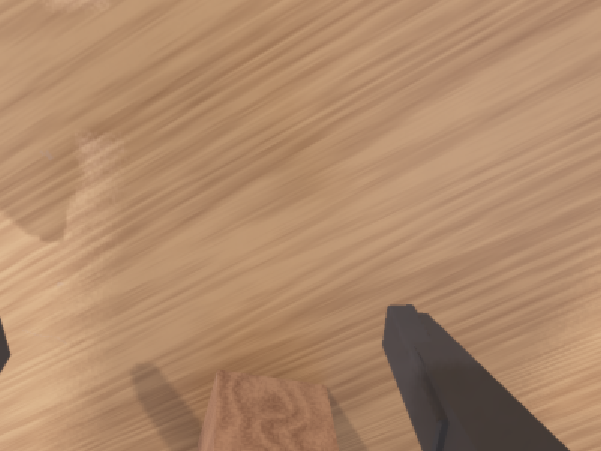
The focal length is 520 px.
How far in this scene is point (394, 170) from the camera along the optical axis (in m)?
0.136

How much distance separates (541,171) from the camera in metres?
0.141

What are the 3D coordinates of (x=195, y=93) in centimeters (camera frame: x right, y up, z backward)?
(-2.5, 3.1, -12.1)

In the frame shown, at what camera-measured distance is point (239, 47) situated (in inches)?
4.60

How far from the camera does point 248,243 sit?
14.1cm

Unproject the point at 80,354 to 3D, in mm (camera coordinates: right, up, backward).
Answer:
(-67, -39, -154)

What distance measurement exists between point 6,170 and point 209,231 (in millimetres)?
52

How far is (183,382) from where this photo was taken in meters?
0.164

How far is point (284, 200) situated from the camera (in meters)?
0.136

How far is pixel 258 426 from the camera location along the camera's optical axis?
14.8 centimetres

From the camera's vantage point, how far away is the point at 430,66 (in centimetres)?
12.4
